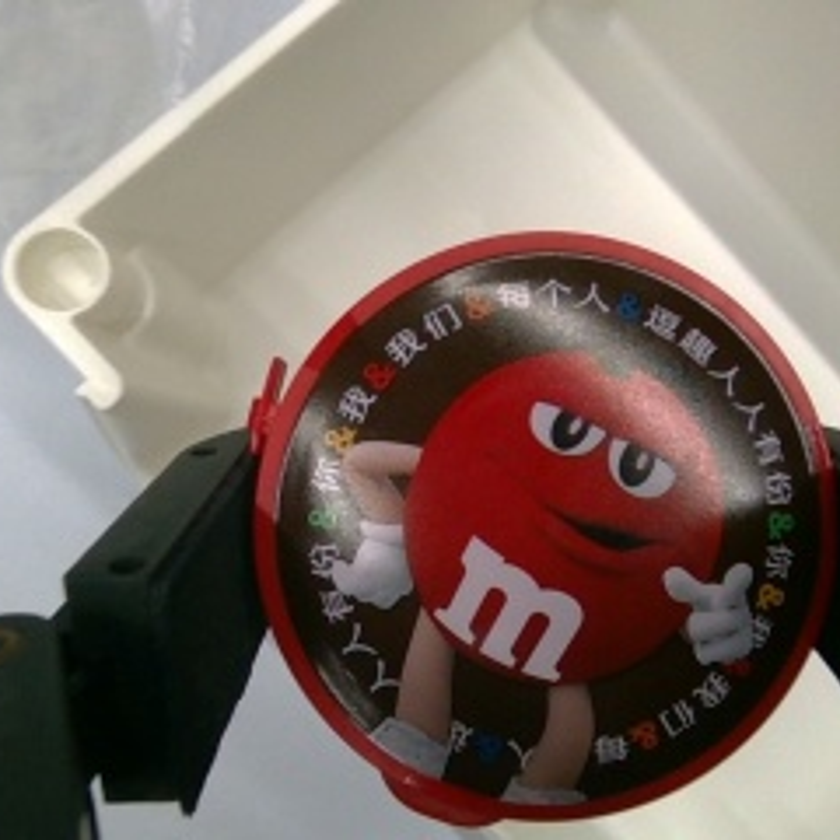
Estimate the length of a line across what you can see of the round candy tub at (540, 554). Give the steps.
Actual size ≈ 6.3 cm
Opposite edges: (257, 530), (834, 530)
Apparent size = 834 - 257 = 577 px
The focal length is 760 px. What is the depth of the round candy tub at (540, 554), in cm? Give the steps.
Distance from the camera = focal length * actual size / apparent size = 760 * 6.3 / 577 = 8.3 cm
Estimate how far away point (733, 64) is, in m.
0.222
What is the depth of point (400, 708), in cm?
8.2
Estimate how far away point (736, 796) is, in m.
0.243
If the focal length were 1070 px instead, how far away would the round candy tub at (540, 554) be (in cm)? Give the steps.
Distance from the camera = focal length * actual size / apparent size = 1070 * 6.3 / 577 = 11.7 cm
